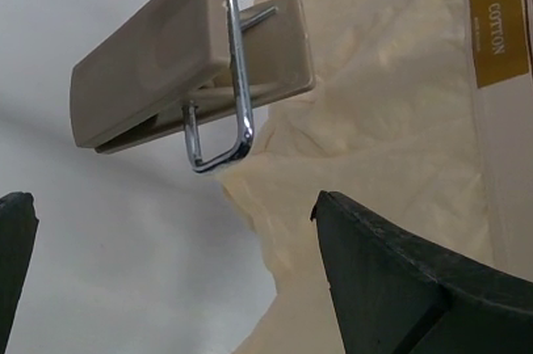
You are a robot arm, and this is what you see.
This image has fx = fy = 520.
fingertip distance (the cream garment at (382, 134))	17 cm
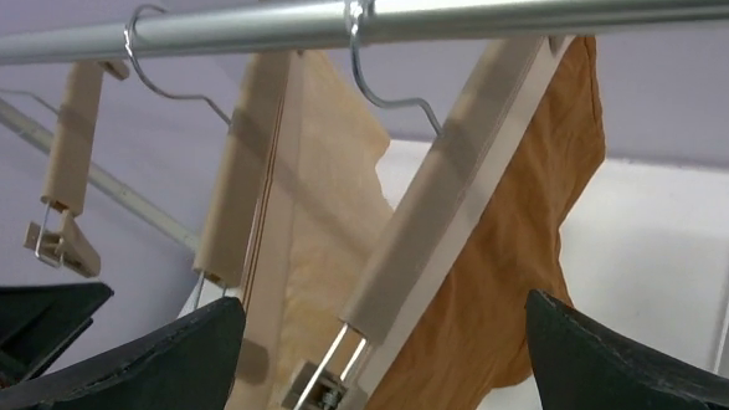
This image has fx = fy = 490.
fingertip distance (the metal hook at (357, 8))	10 cm
